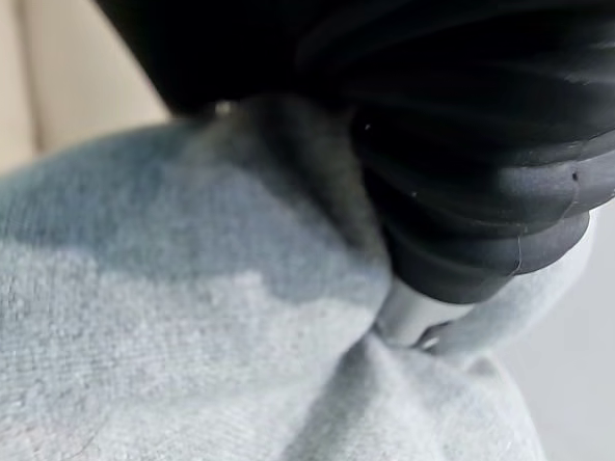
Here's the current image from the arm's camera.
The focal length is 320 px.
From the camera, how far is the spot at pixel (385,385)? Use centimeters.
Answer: 7.7 centimeters.
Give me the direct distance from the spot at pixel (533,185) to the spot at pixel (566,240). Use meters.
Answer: 0.017 meters.
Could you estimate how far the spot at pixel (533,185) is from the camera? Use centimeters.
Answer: 5.6 centimeters.
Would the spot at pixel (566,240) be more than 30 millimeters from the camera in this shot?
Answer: Yes.
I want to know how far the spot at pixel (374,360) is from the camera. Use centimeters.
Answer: 8.0 centimeters.
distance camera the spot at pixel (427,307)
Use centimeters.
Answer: 7.3 centimeters.
